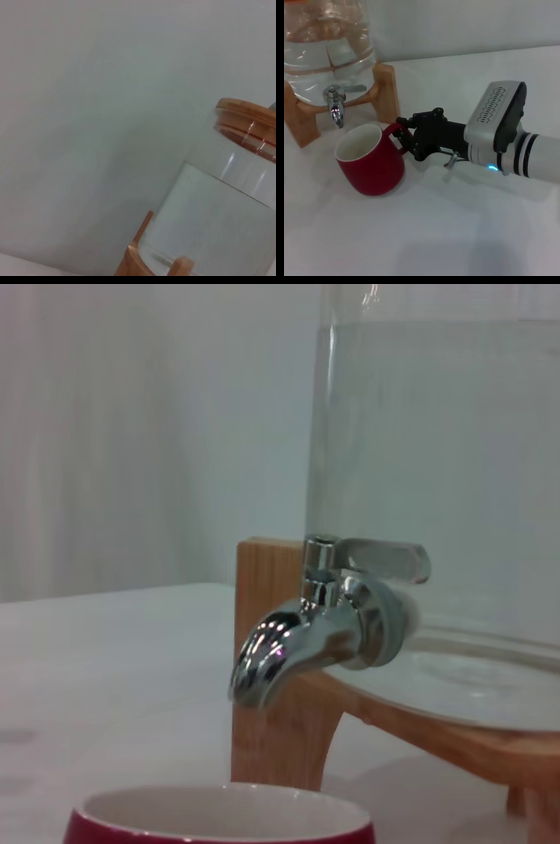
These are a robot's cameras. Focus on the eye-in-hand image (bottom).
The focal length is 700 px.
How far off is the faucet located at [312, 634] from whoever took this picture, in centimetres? Around 23.0 cm.
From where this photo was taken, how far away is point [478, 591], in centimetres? Around 23.3 cm.
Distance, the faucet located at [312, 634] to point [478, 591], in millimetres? Around 57 mm.
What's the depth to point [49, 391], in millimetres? Around 1186 mm.
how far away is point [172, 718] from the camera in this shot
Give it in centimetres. Around 46.5 cm.
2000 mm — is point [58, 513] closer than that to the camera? Yep.
